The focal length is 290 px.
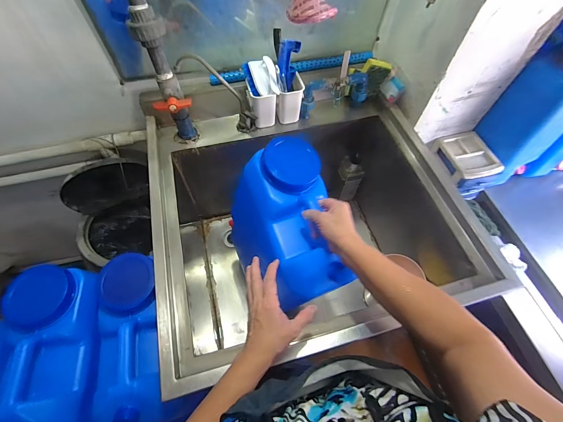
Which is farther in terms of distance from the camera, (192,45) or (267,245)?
(192,45)

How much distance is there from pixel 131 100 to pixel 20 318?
1.971 ft

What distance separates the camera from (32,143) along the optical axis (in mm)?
878

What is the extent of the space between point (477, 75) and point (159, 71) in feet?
2.608

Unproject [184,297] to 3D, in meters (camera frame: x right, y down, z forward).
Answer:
(-0.199, 0.176, 0.586)

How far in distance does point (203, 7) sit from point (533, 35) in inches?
31.21

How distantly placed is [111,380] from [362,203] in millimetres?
950

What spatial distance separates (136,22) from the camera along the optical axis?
572 millimetres

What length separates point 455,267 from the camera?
2.306 ft

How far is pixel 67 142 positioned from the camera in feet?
2.928

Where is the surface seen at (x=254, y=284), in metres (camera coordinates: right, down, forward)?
(-0.046, 0.125, 0.487)

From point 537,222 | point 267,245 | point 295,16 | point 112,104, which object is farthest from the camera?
point 537,222

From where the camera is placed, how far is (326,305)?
0.975 meters

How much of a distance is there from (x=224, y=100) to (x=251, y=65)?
0.532 feet

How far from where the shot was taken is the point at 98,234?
1030 mm

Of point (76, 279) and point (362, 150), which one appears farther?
point (362, 150)

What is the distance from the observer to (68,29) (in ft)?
2.163

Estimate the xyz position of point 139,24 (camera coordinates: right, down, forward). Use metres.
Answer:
(-0.284, -0.373, 0.573)

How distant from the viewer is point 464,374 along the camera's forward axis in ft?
1.126

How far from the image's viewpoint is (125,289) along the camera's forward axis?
60.1cm

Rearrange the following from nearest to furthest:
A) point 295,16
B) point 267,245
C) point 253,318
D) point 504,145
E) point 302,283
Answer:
1. point 295,16
2. point 253,318
3. point 302,283
4. point 267,245
5. point 504,145

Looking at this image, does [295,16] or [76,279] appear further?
[76,279]

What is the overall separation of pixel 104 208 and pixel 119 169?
25.7 cm
